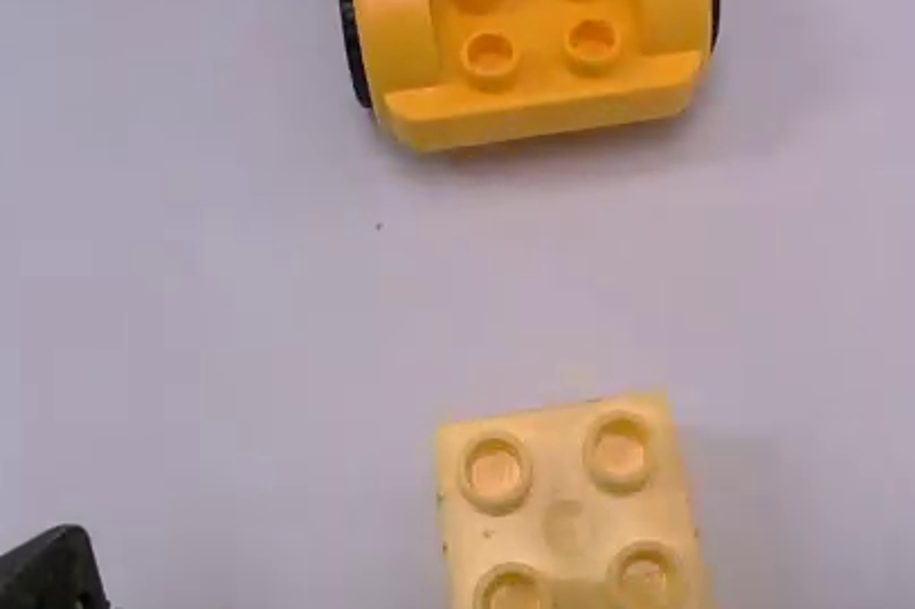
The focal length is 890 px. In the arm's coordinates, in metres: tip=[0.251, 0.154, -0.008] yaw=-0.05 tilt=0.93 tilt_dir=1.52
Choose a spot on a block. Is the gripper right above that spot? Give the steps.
Block: pixel (581, 594)
Where the gripper would land: (534, 584)
Offset right in the image ~ 0.006 m
Offset up in the image ~ -0.001 m
Image right, in the arm's axes = (cos(yaw), sin(yaw)) = (cos(-0.05), sin(-0.05)) = (0.999, -0.050)
Image up, in the arm's axes = (-sin(yaw), cos(yaw)) = (0.050, 0.999)
Move = offset right * image right + offset up * image up = 0.006 * (0.999, -0.050) + (-0.001) * (0.050, 0.999) = (0.006, -0.001) m
Goal = tip + move = (0.251, 0.154) + (0.006, -0.001) = (0.257, 0.153) m
Length of the move = sqrt(0.006**2 + (-0.001)**2) = 0.006 m
Lined up (within 0.02 m)? 0.006 < 0.02, so yes
